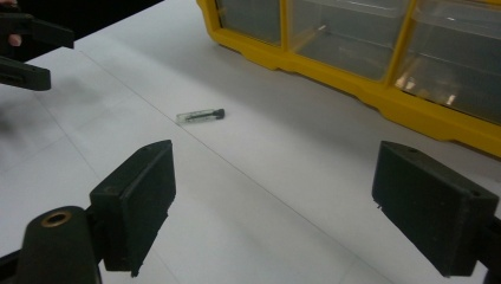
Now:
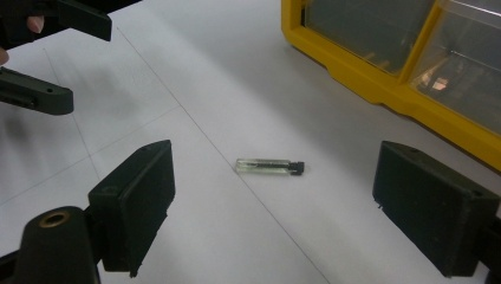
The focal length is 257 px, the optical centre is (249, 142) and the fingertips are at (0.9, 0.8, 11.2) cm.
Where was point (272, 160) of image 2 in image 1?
[201, 111]
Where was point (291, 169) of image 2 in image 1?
[215, 115]
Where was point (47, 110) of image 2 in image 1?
[33, 87]
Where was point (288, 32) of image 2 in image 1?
[213, 34]
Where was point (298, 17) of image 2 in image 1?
[217, 22]
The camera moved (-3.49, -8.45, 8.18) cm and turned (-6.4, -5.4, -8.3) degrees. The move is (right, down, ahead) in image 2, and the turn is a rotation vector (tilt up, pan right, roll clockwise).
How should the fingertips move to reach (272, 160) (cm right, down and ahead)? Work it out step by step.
Match in image 1: (201, 111)
Lens distortion: small
Corrected for the turn = (201, 111) rotated by (6.4, 5.4, 8.3) degrees = (232, 77)
Shift in y = 77 − 160 = -83 px
Pixels from centre = 77 − 142 = -65 px
Depth = (focal length × move down − pixels from centre × move ahead) ÷ shift = (257 × (-8.45) − (-65) × 8.18) ÷ (-83) = (-2171.65 − (-531.7)) ÷ (-83) = -1639.95 ÷ (-83) = 19.8 cm
Right of the camera = (x − centre x) × depth ÷ focal length = (272 − 249) × 19.8 ÷ 257 = 1.8 cm
Down from the camera = (y − centre y) × depth ÷ focal length = (160 − 142) × 19.8 ÷ 257 = 1.4 cm
Offset = (right, down, depth) − fingertips = (1.8, 1.4, 19.8) − (0.9, 0.8, 11.2) = (0.9, 0.6, 8.6) cm
Would closing now pinch that exact spot? no
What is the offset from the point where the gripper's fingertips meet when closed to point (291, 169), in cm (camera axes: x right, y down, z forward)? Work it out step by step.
Match in image 1: (215, 115)
Lens distortion: small
Corrected for the turn = (215, 115) rotated by (6.4, 5.4, 8.3) degrees = (245, 83)
Shift in y = 83 − 169 = -86 px
Pixels from centre = 83 − 142 = -59 px
Depth = (focal length × move down − pixels from centre × move ahead) ÷ shift = (257 × (-8.45) − (-59) × 8.18) ÷ (-86) = (-2171.65 − (-482.62)) ÷ (-86) = -1689.03 ÷ (-86) = 19.6 cm
Right of the camera = (x − centre x) × depth ÷ focal length = (291 − 249) × 19.6 ÷ 257 = 3.2 cm
Down from the camera = (y − centre y) × depth ÷ focal length = (169 − 142) × 19.6 ÷ 257 = 2.1 cm
Offset = (right, down, depth) − fingertips = (3.2, 2.1, 19.6) − (0.9, 0.8, 11.2) = (2.3, 1.3, 8.4) cm
Would closing now pinch that exact spot? no
